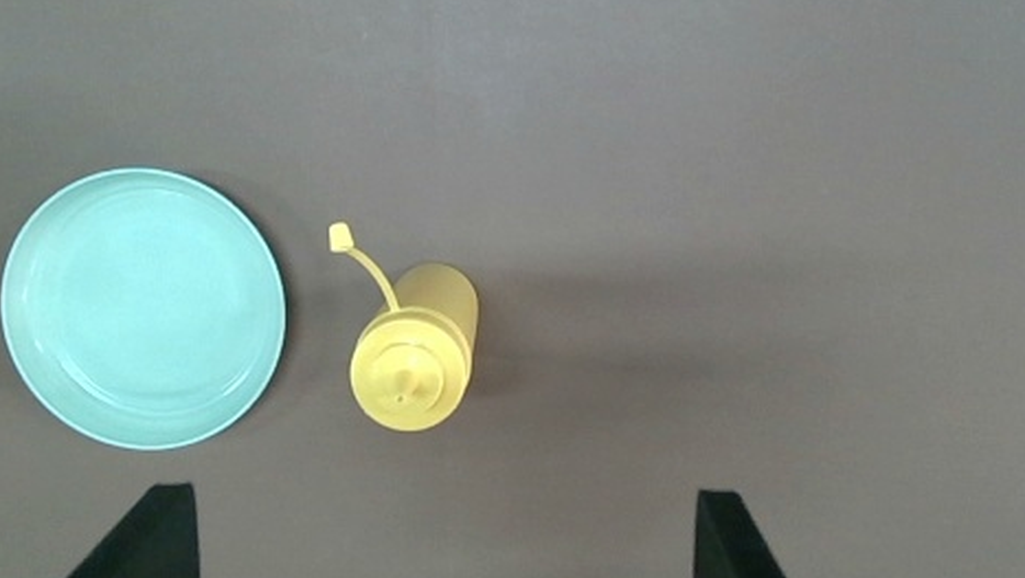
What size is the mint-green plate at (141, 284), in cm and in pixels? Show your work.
Physical size ≈ 19.8 cm
Edges: (41, 207), (244, 410)
Size in pixels = √((244 − 41)² + (410 − 207)²) = 287 px
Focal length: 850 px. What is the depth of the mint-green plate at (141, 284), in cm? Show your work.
Distance from the camera = focal length × physical size / size in pixels = 850 × 19.8 / 287 = 58.6 cm
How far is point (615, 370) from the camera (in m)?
0.61
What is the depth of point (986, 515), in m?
0.62
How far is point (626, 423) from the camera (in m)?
0.62
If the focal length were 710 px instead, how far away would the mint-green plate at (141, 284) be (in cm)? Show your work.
Distance from the camera = focal length × physical size / size in pixels = 710 × 19.8 / 287 = 49.0 cm
